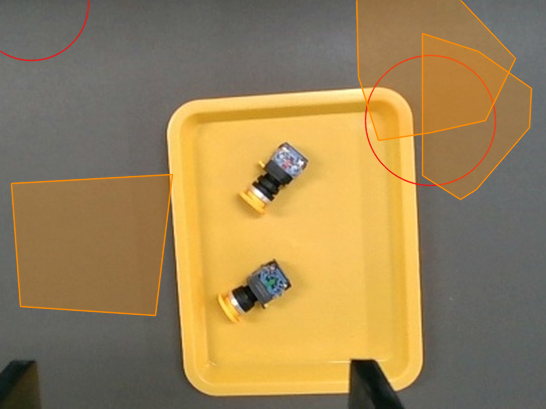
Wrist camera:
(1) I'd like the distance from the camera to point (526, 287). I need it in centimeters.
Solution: Along the camera's viewing axis, point (526, 287) is 61.7 cm out.
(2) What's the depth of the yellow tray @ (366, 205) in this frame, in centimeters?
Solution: The photo places the yellow tray @ (366, 205) at a depth of 60.9 cm.
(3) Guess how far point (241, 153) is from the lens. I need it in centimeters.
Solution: The camera sees point (241, 153) at a depth of 60.3 cm.
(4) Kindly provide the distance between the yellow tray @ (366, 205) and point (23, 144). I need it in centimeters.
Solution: The direct distance between the yellow tray @ (366, 205) and point (23, 144) works out to 40.6 cm.
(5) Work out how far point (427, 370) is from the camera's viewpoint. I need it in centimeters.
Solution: Seen from the camera, point (427, 370) lies at a depth of 62.4 cm.
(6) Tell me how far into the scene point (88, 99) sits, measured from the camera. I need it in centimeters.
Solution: From the viewpoint of this photo, point (88, 99) is 59.8 cm away.
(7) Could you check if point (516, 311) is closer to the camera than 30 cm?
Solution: No.
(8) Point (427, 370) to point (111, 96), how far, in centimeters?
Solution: distance from point (427, 370) to point (111, 96) is roughly 47.9 cm
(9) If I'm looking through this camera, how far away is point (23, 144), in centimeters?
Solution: The depth of point (23, 144) is 60.2 cm.
